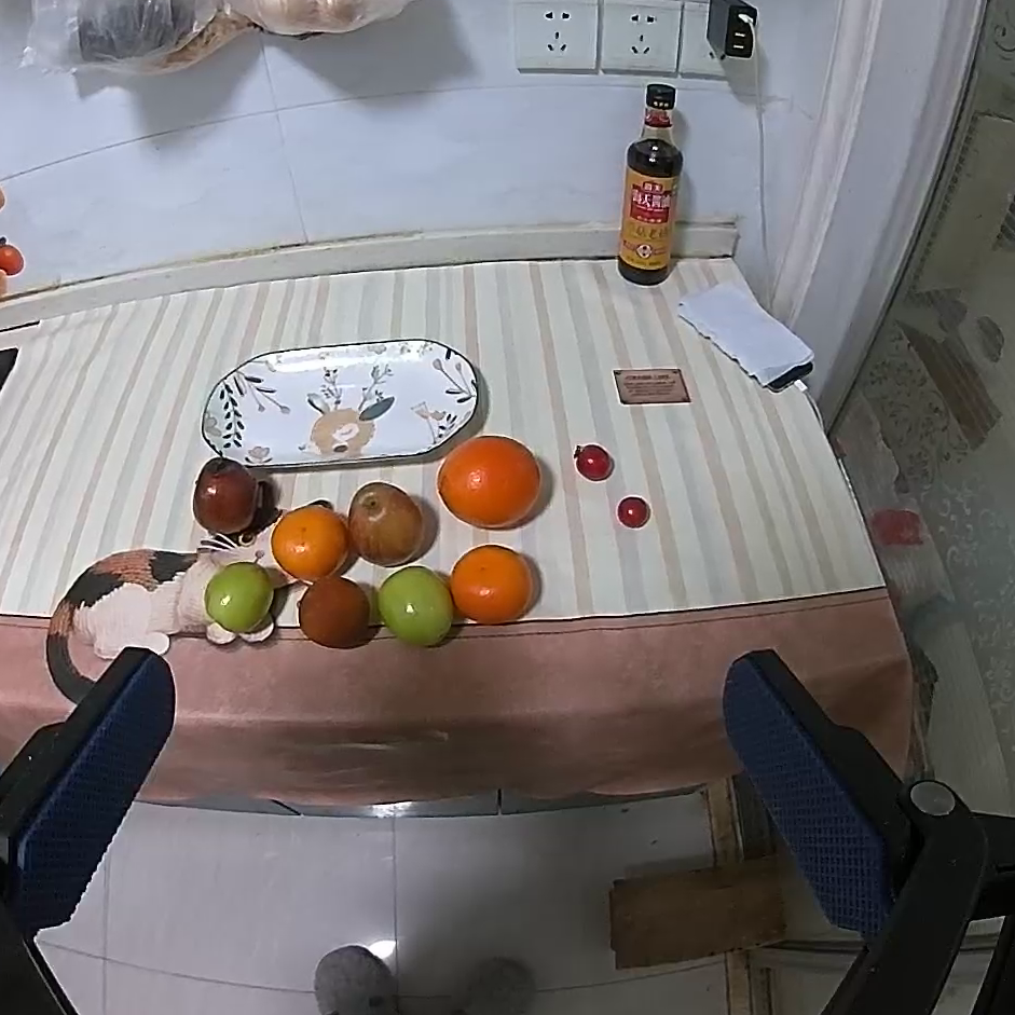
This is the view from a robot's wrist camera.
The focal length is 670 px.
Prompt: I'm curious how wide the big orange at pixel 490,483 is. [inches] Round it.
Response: 3in

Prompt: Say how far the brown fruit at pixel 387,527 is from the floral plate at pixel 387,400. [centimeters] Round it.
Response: Straight line: 18cm.

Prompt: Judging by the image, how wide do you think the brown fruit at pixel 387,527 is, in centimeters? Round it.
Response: Roughly 6cm.

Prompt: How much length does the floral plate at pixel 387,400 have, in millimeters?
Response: I'd put the floral plate at pixel 387,400 at 281mm.

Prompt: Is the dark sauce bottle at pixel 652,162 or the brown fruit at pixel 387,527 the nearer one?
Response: Pretty sure it's the brown fruit.

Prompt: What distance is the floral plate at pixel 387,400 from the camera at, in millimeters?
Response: 672mm.

